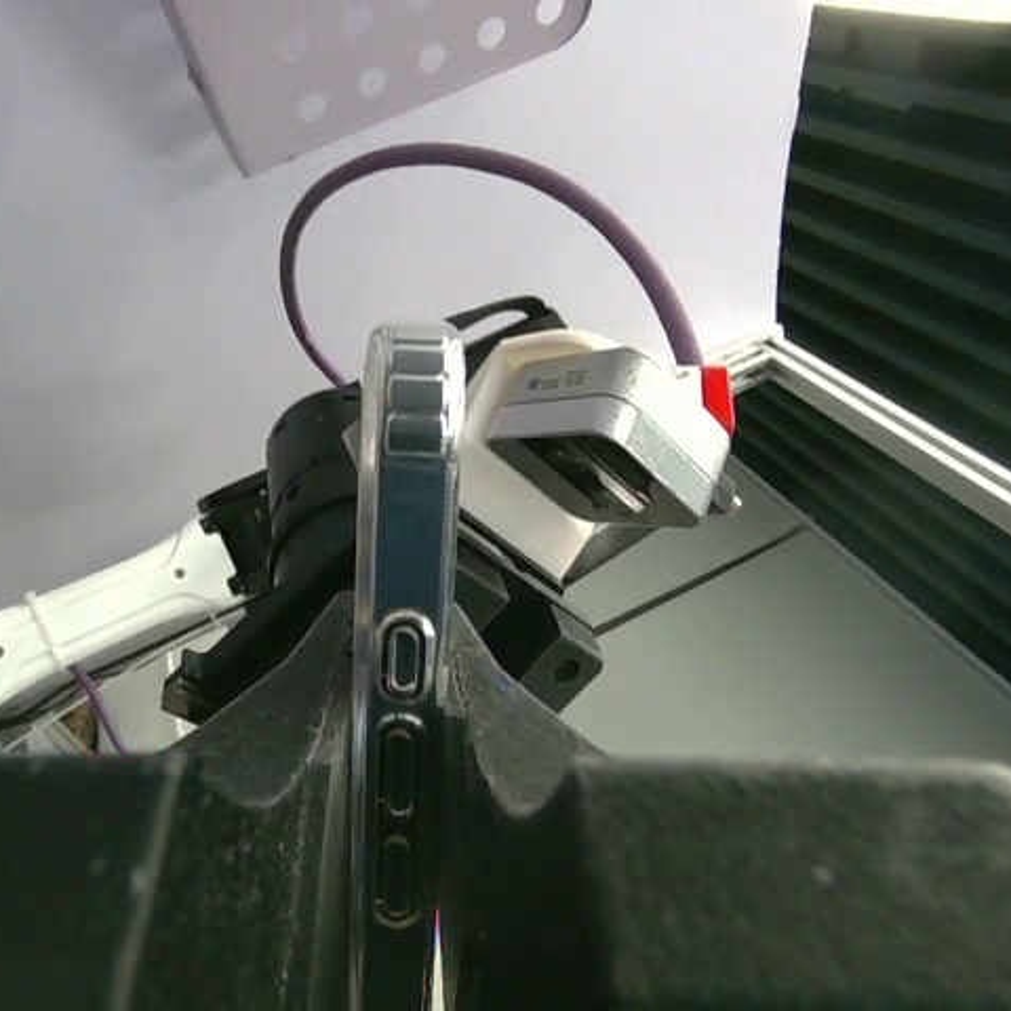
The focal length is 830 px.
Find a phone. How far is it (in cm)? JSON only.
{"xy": [415, 363], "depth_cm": 9.2}
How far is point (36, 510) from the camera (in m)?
0.77
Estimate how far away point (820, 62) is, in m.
2.52
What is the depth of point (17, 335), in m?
0.66
